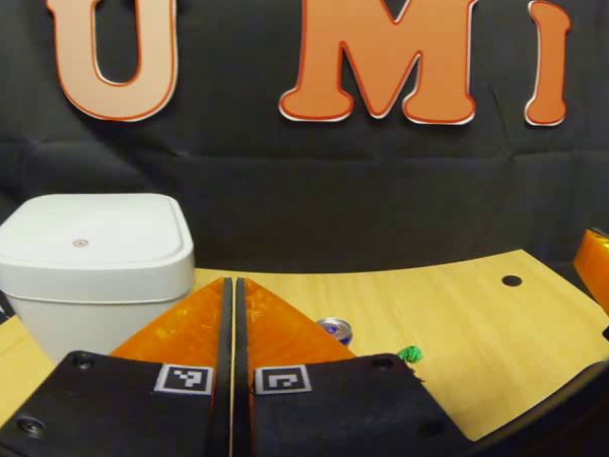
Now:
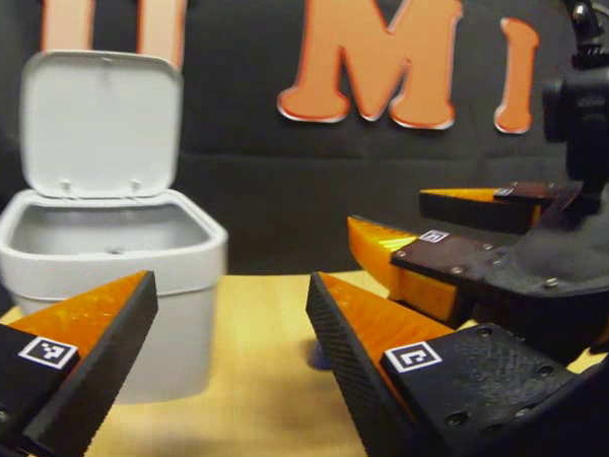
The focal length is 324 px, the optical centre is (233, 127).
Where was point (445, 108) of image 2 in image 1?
[464, 101]
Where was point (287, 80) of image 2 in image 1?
[288, 81]
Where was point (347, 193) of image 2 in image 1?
[361, 193]
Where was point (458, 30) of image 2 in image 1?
[475, 17]
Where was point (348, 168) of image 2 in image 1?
[359, 168]
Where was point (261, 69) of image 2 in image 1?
[261, 71]
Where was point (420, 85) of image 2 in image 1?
[435, 79]
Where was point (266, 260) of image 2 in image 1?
[281, 259]
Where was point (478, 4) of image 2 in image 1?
out of view
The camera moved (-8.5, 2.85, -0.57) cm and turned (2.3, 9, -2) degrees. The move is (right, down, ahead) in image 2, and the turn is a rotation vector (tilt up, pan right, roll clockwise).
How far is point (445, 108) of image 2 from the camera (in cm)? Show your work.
In image 1: (464, 101)
Lens distortion: too large to triangulate
Depth by eye ≈ 57.8 cm
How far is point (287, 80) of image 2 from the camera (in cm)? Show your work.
In image 1: (288, 81)
Lens distortion: too large to triangulate
Depth by eye ≈ 56.1 cm
